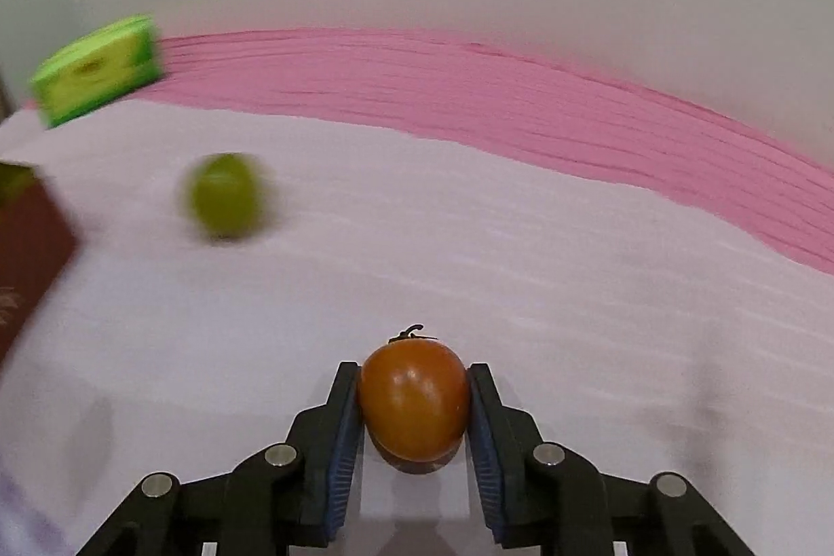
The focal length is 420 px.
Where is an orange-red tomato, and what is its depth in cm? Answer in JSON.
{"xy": [414, 394], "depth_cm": 9.8}
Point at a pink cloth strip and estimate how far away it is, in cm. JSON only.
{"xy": [552, 113], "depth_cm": 24.2}
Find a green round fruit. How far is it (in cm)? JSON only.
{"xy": [226, 204], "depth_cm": 15.4}
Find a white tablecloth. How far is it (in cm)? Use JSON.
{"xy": [619, 316], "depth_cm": 14.4}
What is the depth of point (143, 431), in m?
0.11
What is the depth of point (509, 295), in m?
0.15
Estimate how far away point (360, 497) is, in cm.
10.5
